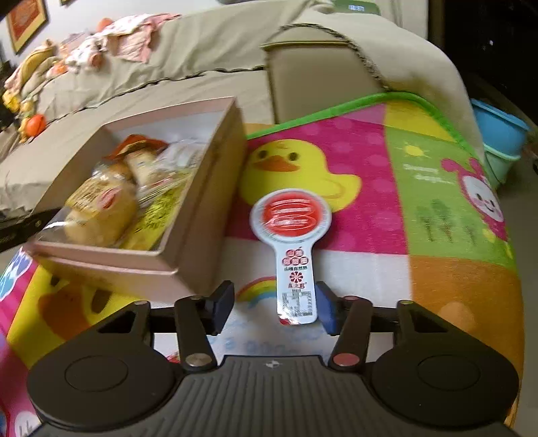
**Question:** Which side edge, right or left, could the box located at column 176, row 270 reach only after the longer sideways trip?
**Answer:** right

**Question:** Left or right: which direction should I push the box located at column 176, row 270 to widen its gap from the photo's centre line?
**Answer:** left

